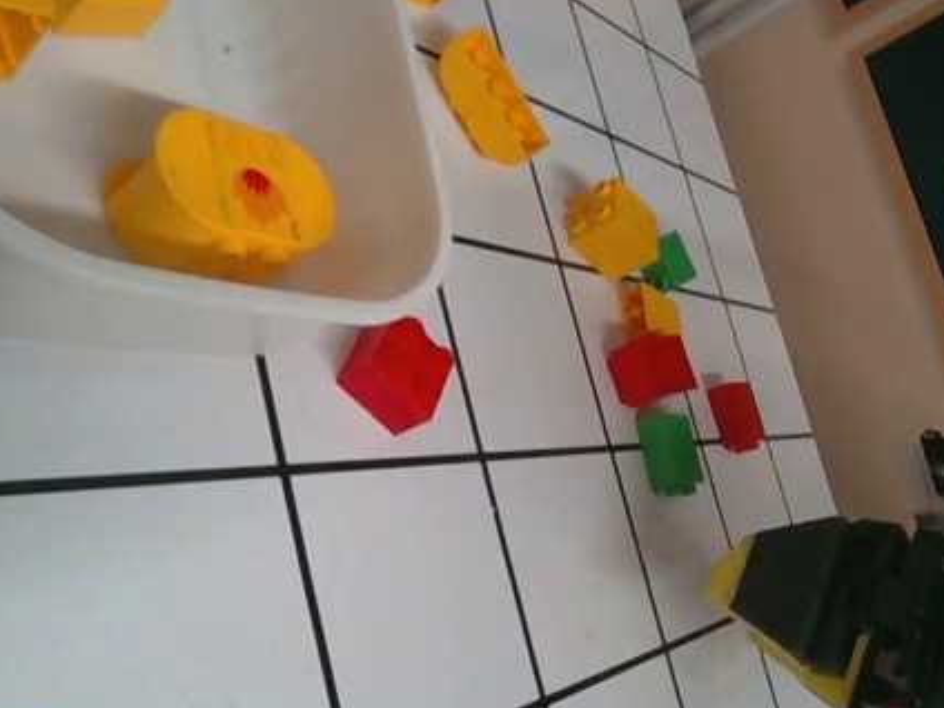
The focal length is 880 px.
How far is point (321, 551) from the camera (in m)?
0.285
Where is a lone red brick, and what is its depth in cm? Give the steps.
Pixel: (397, 372)
Opposite edges: (363, 407), (433, 338)
Span in the image = sqrt((433 - 363)^2 + (407 - 338)^2) = 98 px
True span: about 3.6 cm
Distance from the camera = focal length * true span / span in the image = 880 * 3.6 / 98 = 32.3 cm
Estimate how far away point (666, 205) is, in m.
0.581
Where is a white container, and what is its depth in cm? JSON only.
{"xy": [119, 266], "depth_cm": 18.4}
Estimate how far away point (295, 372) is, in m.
0.298
